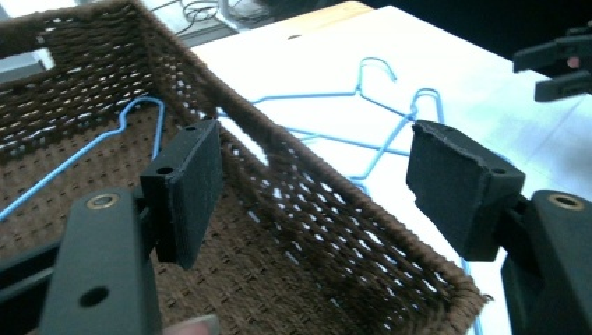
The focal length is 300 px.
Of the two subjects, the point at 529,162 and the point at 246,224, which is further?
the point at 529,162

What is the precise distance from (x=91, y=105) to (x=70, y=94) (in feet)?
0.08

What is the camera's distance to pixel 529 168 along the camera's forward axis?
366mm

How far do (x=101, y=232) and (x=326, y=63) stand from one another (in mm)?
464

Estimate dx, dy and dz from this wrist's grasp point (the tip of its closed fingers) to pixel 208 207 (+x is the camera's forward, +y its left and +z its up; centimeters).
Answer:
(-1.1, 3.3, -1.7)

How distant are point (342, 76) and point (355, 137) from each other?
0.13 m

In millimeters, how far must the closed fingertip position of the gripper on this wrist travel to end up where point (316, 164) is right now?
79

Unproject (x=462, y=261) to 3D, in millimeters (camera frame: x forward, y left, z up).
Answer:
(276, -153, -86)

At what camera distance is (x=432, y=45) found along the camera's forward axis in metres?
0.55

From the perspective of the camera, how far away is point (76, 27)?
283 millimetres

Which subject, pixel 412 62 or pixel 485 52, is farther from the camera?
pixel 485 52

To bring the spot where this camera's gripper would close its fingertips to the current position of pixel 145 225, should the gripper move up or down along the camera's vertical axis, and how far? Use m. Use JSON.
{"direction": "down", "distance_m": 0.019}

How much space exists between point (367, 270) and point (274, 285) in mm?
89

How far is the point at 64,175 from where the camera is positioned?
0.962 feet

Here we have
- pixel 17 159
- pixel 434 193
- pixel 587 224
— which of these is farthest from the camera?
pixel 17 159

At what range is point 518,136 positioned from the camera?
405mm

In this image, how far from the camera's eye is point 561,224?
0.06 m

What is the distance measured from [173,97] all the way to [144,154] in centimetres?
6.9

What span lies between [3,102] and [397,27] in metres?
0.60

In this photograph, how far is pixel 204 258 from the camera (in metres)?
0.25

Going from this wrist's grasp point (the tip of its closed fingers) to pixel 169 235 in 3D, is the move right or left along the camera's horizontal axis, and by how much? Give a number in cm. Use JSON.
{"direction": "left", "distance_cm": 3.8}

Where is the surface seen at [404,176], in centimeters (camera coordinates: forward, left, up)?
(34.0, -12.1, -1.0)

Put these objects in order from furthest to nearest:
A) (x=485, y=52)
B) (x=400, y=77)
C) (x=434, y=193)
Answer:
1. (x=485, y=52)
2. (x=400, y=77)
3. (x=434, y=193)

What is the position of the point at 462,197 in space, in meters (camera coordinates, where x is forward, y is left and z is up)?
(0.085, -0.047, -0.008)

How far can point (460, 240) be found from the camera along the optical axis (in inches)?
3.39

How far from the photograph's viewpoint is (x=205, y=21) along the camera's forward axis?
1.89 m

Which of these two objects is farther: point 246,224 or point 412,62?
point 412,62
